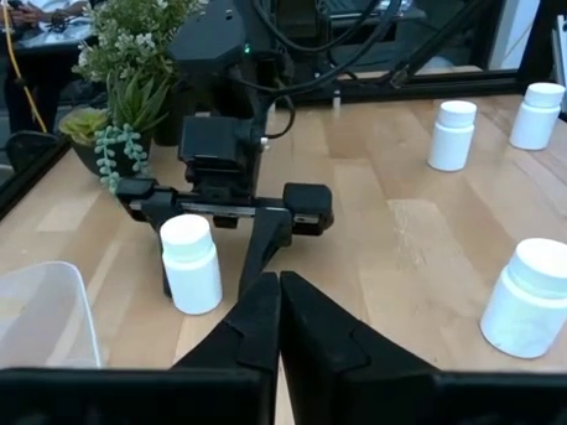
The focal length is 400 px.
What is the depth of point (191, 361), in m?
0.064
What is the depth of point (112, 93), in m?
0.473
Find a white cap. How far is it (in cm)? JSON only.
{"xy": [456, 110], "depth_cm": 42.9}
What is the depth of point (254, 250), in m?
0.324
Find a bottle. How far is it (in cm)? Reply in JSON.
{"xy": [545, 273], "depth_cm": 22.6}
